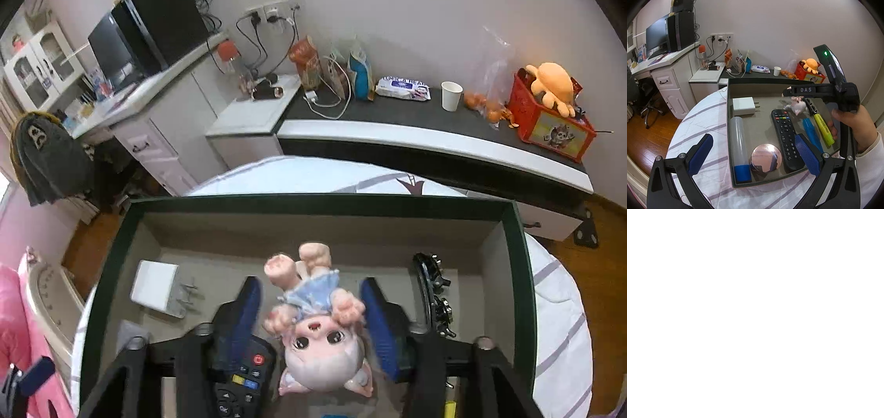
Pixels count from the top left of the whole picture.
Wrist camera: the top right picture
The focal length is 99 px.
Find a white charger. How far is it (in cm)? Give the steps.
Position in the image: (743, 105)
Edges: (733, 107), (754, 105)
Span in pixels = sqrt((754 - 733)**2 + (107 - 105)**2) = 21 px
Real span ~ 4.9 cm
Depth = focal length * real span / span in pixels = 99 * 4.9 / 21 = 23.1 cm
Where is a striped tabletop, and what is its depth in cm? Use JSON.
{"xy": [699, 121], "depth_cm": 20.6}
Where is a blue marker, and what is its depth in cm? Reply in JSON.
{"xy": [811, 133], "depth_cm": 20.0}
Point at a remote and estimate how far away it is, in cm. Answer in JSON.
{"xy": [785, 136], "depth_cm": 18.8}
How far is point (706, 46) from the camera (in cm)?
85.9
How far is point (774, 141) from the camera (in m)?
0.196
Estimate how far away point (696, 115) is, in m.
0.218
